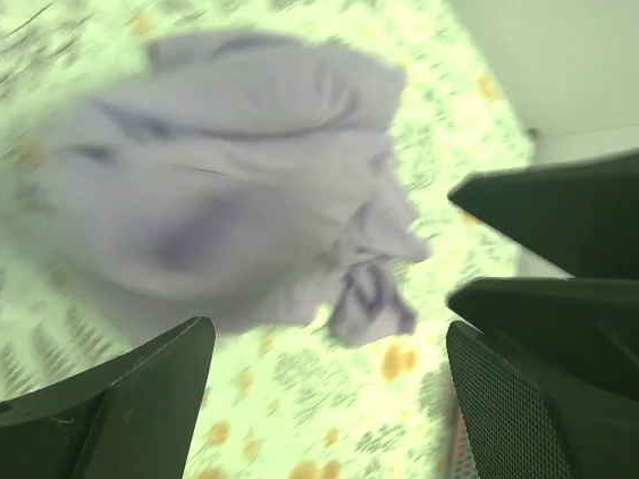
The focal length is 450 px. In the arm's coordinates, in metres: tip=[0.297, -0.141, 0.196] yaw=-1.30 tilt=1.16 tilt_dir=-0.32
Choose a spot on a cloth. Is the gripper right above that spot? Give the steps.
Cloth: at (224, 190)
Where the gripper would land: (89, 304)
Offset right in the picture ~ 0.067 m
Offset up in the picture ~ 0.072 m
Picture right, in the arm's axes = (cos(yaw), sin(yaw)) = (cos(-1.30), sin(-1.30)) = (0.267, -0.964)
Picture up, in the arm's axes = (-sin(yaw), cos(yaw)) = (0.964, 0.267)
Move = offset right * picture right + offset up * picture up = 0.067 * (0.267, -0.964) + 0.072 * (0.964, 0.267) = (0.087, -0.045) m
Target = tip + move = (0.297, -0.141) + (0.087, -0.045) = (0.384, -0.186) m
Length of the move = sqrt(0.087**2 + (-0.045)**2) = 0.098 m
Lined up (within 0.02 m)? 0.098 >= 0.02, so no
